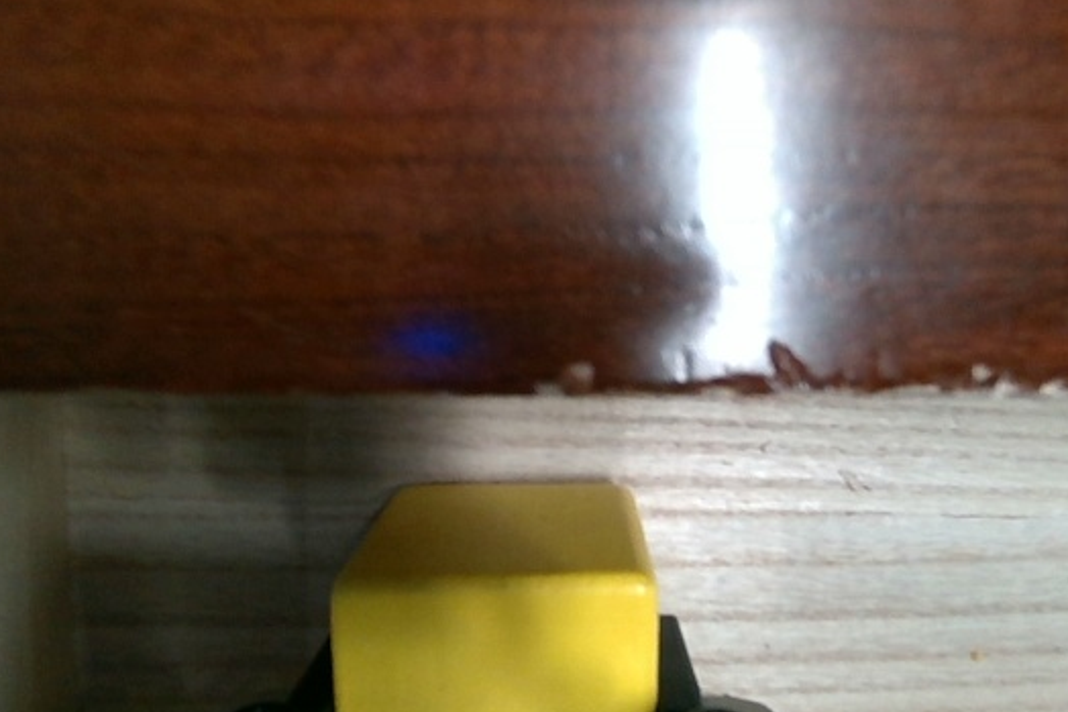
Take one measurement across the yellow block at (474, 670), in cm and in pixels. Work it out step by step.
Real size ≈ 4.9 cm
Endpoints: (335, 670), (655, 670)
Size in the image = 655 − 335 = 320 px
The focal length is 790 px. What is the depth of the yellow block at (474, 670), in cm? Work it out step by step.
Depth = focal length × real size / size in the image = 790 × 4.9 / 320 = 12.1 cm
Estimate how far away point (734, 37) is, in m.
0.080
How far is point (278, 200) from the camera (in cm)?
7.7
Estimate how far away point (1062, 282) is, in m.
0.087
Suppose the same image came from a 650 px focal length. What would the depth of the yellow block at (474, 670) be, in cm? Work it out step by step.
Depth = focal length × real size / size in the image = 650 × 4.9 / 320 = 10.0 cm
